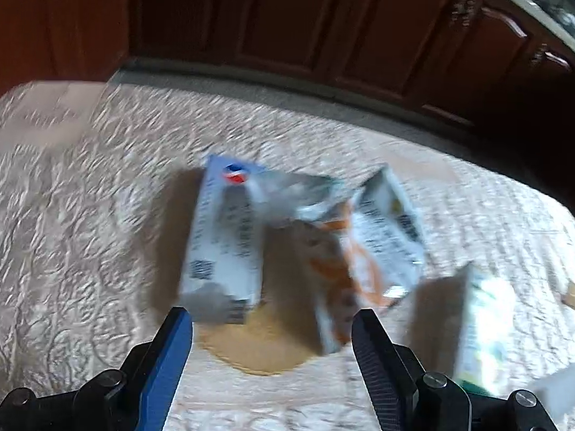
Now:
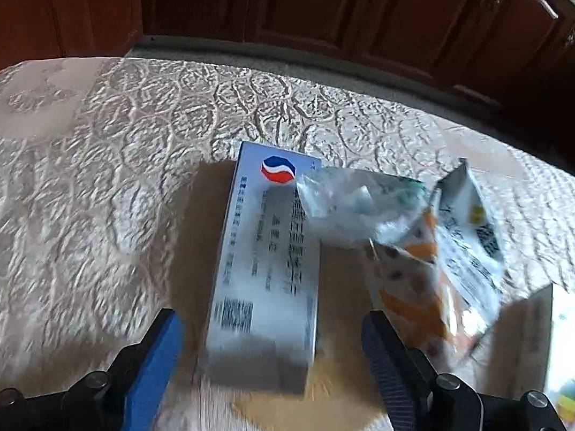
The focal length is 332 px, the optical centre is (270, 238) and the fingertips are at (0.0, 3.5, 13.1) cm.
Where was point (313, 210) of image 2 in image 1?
[258, 200]
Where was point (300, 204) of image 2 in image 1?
[249, 196]
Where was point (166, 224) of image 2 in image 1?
[154, 212]
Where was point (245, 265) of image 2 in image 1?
[209, 237]
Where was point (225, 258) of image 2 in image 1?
[195, 232]
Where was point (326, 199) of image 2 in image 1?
[268, 192]
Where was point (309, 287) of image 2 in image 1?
[256, 253]
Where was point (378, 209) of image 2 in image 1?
[304, 198]
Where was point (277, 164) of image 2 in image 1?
[235, 170]
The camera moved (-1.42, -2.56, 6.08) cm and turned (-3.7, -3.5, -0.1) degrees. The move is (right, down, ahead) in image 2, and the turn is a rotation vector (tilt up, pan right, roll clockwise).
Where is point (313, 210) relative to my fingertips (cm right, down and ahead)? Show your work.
In image 1: (258, 200)
Lens distortion: small
Corrected for the turn = (258, 200) rotated by (3.7, 3.5, 0.1) degrees = (278, 178)
Disparity in x = 278 - 313 = -35 px
Pixels from centre = 278 - 270 = 8 px
Depth = (focal length × move right - pixels from centre × move ahead) / disparity = (332 × (-1.42) - 8 × 6.08) / (-35) = (-471.44 - 48.64) / (-35) = -520.08 / (-35) = 14.9 cm
Right of the camera = (x - centre x) × depth / focal length = (313 - 270) × 14.9 / 332 = 1.9 cm
Down from the camera = (y - centre y) × depth / focal length = (210 - 238) × 14.9 / 332 = -1.3 cm
Offset = (right, down, depth) - fingertips = (1.9, -1.3, 14.9) - (0.0, 3.5, 13.1) = (1.9, -4.8, 1.8) cm
Between the fingers? no
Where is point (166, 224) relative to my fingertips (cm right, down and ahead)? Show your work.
In image 1: (154, 212)
Lens distortion: small
Corrected for the turn = (154, 212) rotated by (3.7, 3.5, 0.1) degrees = (176, 191)
Disparity in y = 191 - 224 = -33 px
Pixels from centre = 191 - 238 = -47 px
Depth = (focal length × move down - pixels from centre × move ahead) / disparity = (332 × (-2.56) - (-47) × 6.08) / (-33) = (-849.92 - (-285.76)) / (-33) = -564.16 / (-33) = 17.1 cm
Right of the camera ≈ -5.6 cm
Down from the camera ≈ -0.8 cm
Offset = (right, down, depth) - fingertips = (-5.6, -0.8, 17.1) - (0.0, 3.5, 13.1) = (-5.6, -4.3, 4.0) cm
Between the fingers? no
